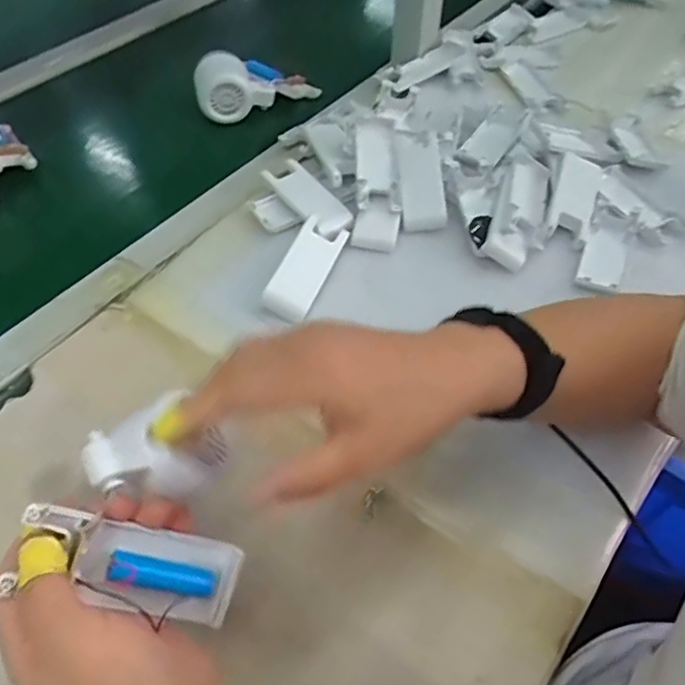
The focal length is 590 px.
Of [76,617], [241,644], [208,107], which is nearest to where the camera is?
[76,617]

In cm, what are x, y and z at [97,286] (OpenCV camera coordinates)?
(-20.5, -4.7, 49.5)

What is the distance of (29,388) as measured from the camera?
1.431ft

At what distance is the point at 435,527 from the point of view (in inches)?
15.00

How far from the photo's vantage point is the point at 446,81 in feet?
2.149

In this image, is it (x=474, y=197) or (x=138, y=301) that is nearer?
(x=138, y=301)

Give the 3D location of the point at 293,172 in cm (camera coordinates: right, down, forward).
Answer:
(-4.6, -15.8, 55.1)

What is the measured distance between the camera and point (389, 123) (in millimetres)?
556

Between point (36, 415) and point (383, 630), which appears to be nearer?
point (383, 630)

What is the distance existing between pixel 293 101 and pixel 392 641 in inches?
21.25

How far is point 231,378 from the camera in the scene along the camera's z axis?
0.872ft

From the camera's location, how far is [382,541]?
0.370 metres

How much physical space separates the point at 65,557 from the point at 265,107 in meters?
0.520

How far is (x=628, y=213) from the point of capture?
1.749 feet

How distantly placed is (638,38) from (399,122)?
1.079ft

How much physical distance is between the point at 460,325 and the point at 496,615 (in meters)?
0.178

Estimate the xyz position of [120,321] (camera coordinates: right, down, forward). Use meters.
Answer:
(-0.176, -0.017, 0.469)

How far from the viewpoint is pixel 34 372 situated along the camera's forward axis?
1.453ft

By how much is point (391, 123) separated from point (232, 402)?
0.386 metres

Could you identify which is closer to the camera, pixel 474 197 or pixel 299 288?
pixel 299 288

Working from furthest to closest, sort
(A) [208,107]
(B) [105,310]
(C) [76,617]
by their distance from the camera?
(A) [208,107], (B) [105,310], (C) [76,617]

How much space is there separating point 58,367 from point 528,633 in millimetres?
371

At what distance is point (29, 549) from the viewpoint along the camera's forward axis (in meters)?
0.257
